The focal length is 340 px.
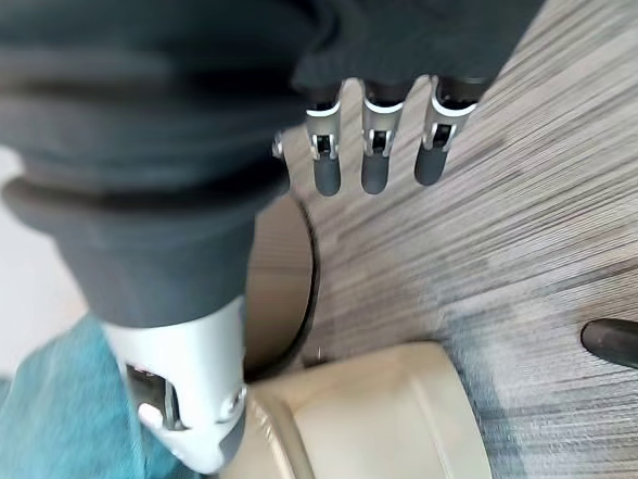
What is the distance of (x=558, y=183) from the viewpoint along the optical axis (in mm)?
605

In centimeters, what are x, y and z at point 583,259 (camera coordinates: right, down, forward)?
(43.3, 3.3, 57.4)

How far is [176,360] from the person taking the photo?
3.42 inches

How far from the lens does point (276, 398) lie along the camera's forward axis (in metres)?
0.348

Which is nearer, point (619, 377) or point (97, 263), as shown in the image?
point (97, 263)

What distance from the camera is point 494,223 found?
2.183 ft

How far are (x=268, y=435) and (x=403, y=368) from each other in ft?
0.868

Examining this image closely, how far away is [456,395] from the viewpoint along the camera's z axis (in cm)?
57.2

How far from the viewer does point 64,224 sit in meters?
0.052

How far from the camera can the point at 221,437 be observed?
168mm

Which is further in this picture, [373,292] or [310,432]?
[373,292]

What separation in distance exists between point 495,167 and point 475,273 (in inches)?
8.03

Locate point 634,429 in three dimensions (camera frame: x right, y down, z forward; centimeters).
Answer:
(48.2, 29.1, 51.4)

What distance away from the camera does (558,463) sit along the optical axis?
0.569 meters

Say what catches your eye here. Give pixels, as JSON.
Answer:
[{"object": "floor", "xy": [541, 230]}]

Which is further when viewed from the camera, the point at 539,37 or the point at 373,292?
the point at 373,292

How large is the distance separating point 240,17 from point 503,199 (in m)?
0.712

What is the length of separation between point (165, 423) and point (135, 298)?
0.110m
